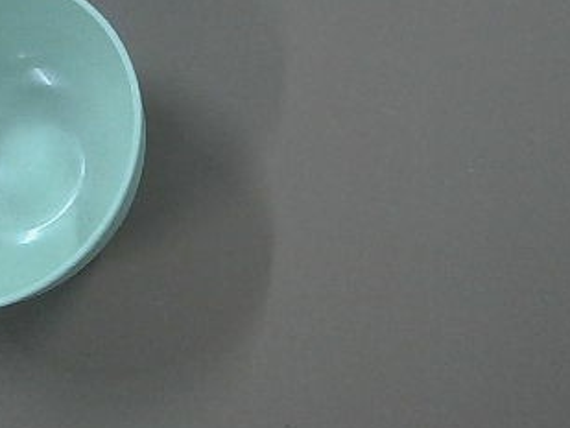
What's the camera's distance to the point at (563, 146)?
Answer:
It's 350 millimetres away.
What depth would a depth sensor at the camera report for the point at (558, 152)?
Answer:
Its depth is about 350 millimetres.
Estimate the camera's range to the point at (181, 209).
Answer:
Somewhere near 363 millimetres.
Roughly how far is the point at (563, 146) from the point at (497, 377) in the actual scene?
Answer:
95 millimetres or so.
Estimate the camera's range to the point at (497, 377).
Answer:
The depth is 335 millimetres.
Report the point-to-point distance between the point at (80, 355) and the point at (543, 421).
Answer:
184 millimetres or so.
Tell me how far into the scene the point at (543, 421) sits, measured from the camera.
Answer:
I'd estimate 330 millimetres.
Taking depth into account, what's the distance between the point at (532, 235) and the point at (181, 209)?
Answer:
Best guess: 142 millimetres.
